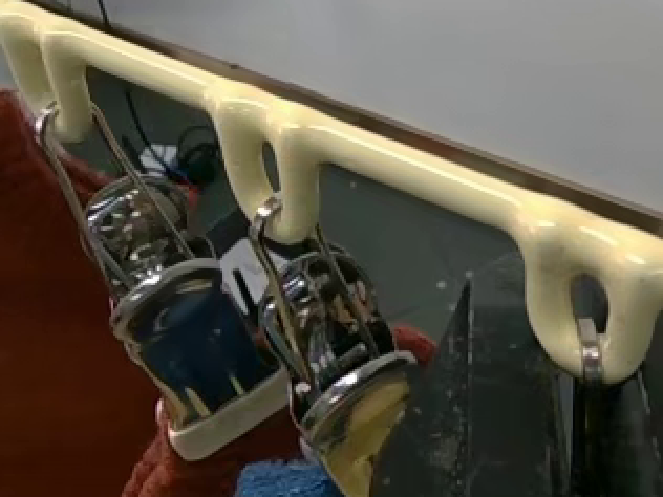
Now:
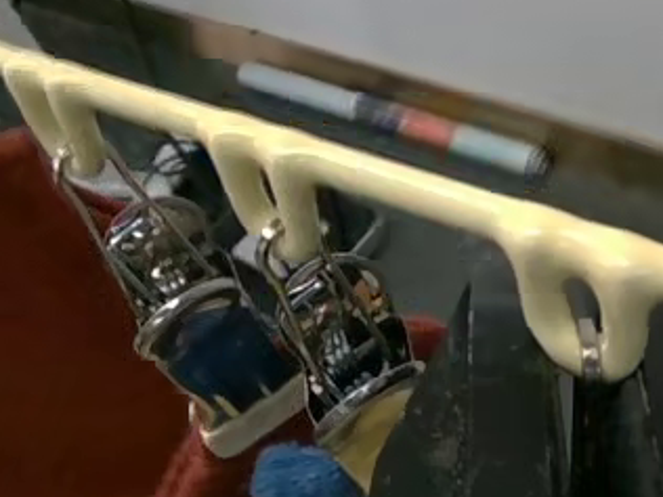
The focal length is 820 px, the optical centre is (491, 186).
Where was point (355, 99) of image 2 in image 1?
hidden
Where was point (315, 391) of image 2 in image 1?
moved
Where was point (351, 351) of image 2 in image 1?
moved
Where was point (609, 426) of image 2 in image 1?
on the gripper
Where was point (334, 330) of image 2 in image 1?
moved
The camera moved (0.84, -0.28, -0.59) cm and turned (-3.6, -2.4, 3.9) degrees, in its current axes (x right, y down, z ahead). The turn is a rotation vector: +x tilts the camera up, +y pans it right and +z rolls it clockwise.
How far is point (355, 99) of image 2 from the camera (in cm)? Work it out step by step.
Match in image 1: hidden, so can't triangulate
Depth: about 131.2 cm
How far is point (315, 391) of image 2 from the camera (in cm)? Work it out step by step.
Match in image 1: it moved, so can't triangulate
Depth: about 10.4 cm
